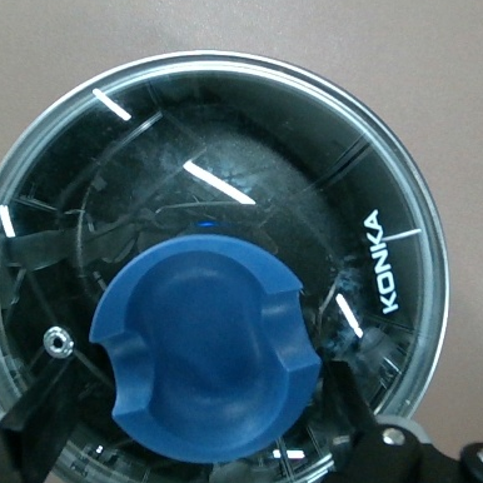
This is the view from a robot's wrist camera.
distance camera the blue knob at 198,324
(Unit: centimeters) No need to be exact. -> Approximately 13 centimeters.
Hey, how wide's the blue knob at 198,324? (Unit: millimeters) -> Approximately 54 millimeters.
